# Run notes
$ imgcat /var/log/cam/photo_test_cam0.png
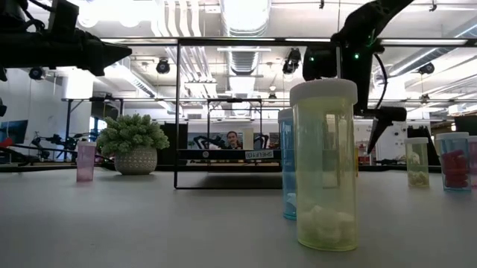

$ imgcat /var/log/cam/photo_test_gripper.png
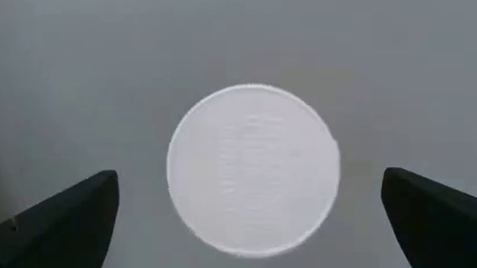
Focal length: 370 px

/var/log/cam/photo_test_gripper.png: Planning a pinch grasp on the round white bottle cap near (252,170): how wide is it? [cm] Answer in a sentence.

The physical width of the round white bottle cap near (252,170) comes out to 4.4 centimeters.

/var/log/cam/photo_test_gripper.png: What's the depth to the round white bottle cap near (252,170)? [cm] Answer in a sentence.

The round white bottle cap near (252,170) is at a depth of 9.4 centimeters.

